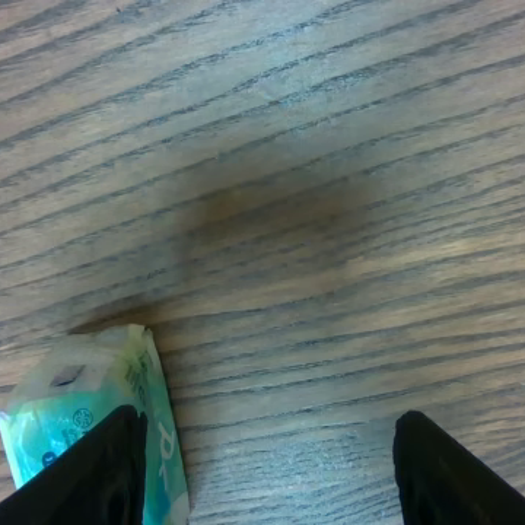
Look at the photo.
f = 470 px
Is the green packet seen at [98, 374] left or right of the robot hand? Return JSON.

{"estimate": "left"}

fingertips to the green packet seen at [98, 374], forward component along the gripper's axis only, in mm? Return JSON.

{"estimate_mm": 17}

